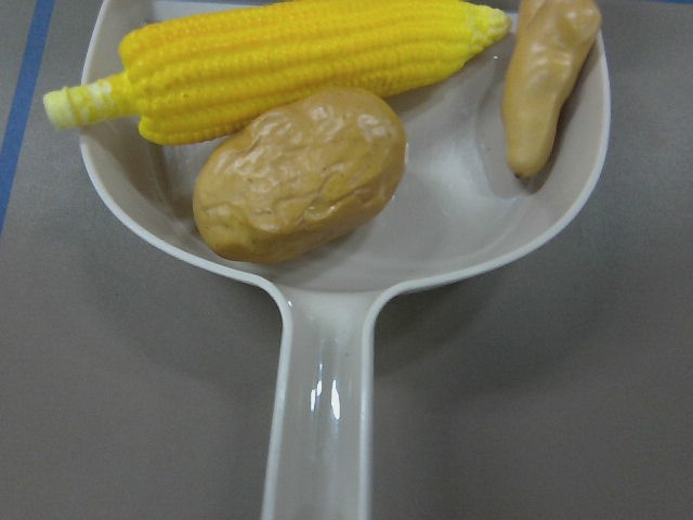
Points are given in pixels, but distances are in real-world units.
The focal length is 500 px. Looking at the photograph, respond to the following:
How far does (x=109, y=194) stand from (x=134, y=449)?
11.2 centimetres

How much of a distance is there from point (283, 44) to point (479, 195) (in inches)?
4.46

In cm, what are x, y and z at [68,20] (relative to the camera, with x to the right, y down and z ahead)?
(-15.0, -13.1, 26.9)

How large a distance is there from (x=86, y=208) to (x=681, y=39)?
0.319 m

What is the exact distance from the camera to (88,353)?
9.04 inches

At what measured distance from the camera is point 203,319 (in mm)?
233

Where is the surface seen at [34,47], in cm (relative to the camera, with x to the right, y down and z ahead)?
(-16.6, -11.5, 26.6)

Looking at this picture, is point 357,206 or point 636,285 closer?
point 357,206

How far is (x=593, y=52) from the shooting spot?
0.219m

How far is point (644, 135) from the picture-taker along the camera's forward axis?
0.830 ft

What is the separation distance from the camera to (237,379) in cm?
22.7

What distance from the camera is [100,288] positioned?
0.775 feet

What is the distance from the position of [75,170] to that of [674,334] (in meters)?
0.296

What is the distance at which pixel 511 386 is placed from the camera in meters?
0.226

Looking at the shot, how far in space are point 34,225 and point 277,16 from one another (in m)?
0.154

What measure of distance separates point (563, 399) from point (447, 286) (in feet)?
0.233

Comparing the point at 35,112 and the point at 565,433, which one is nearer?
the point at 565,433

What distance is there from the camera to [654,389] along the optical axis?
0.225m

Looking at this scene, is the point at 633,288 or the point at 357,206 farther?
the point at 633,288

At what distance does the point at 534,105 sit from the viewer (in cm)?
22.2

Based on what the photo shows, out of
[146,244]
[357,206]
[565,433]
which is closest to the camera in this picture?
[357,206]

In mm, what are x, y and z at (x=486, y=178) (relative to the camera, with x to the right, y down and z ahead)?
(68, -41, 246)

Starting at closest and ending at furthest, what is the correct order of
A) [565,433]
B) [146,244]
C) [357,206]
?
[357,206] → [565,433] → [146,244]
